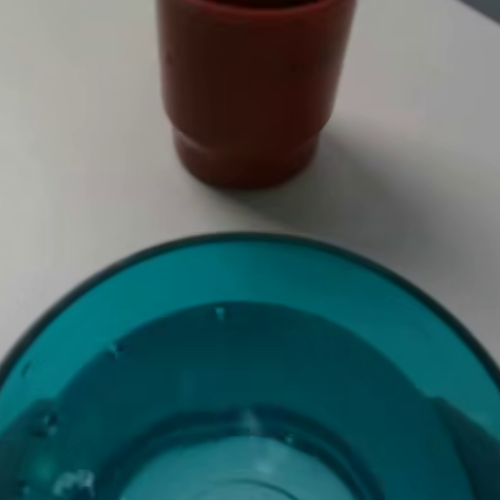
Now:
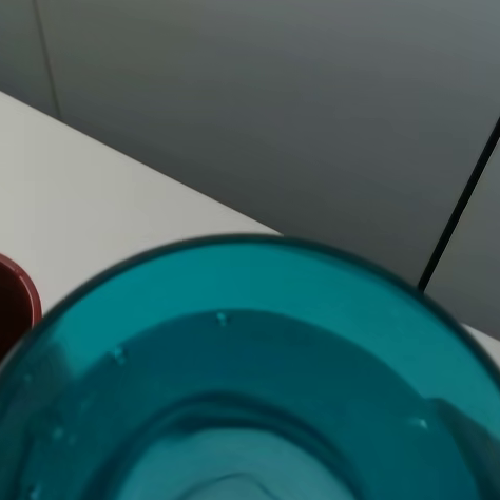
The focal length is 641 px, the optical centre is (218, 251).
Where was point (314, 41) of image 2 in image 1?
out of view
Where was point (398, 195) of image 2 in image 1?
out of view
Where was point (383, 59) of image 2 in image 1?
out of view
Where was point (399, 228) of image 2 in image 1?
out of view
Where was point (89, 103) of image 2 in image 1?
out of view
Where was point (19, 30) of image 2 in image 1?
out of view
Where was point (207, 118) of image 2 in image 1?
out of view
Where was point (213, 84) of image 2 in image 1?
out of view
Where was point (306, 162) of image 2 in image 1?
out of view
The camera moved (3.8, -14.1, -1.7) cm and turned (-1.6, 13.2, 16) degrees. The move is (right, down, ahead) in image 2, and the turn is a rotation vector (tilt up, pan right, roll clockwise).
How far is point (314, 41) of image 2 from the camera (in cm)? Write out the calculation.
In image 1: out of view, so can't triangulate
Depth ~ 43.0 cm
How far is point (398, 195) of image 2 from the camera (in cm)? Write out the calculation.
In image 1: out of view, so can't triangulate
Depth ~ 48.0 cm
